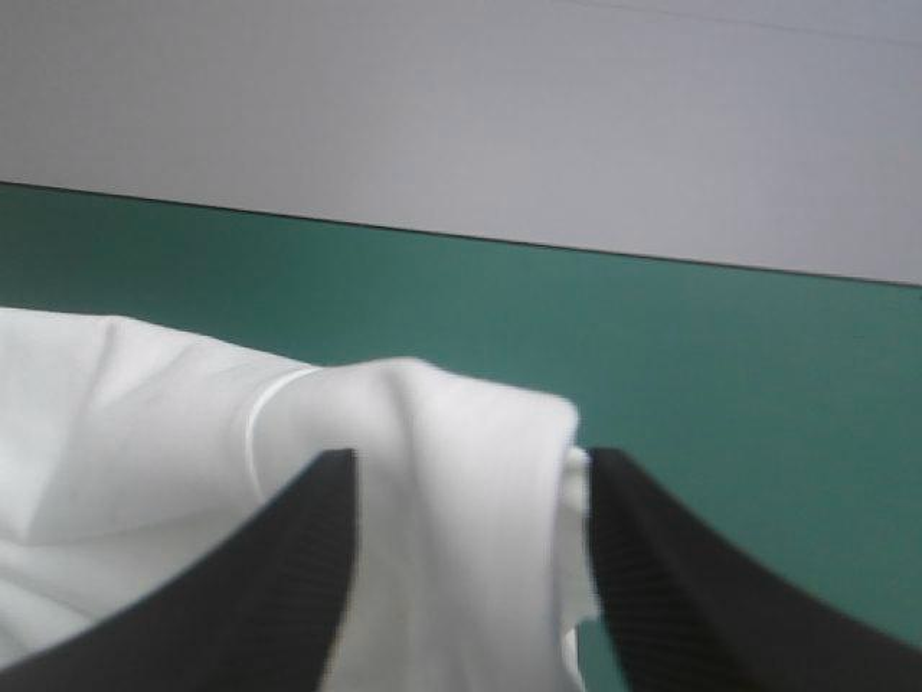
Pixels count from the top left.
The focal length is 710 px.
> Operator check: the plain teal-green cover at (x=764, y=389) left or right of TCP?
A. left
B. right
B. right
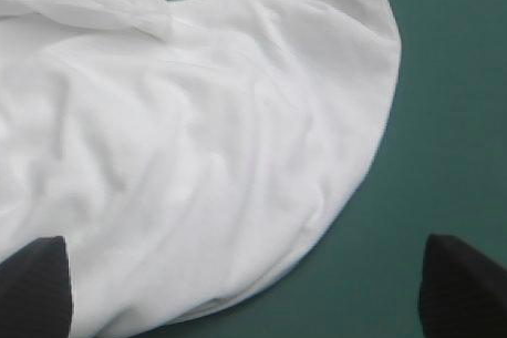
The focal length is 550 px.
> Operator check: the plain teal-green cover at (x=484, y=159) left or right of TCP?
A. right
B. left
A. right
